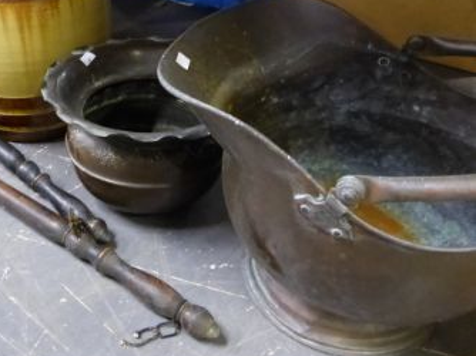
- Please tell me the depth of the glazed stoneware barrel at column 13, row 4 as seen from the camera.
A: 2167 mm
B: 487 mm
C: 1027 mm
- C
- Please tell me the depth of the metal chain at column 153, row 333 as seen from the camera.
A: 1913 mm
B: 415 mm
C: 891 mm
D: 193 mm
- C
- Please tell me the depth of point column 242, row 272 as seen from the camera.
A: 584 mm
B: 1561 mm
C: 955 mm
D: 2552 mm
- C
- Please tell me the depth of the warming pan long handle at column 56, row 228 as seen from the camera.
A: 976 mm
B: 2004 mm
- A
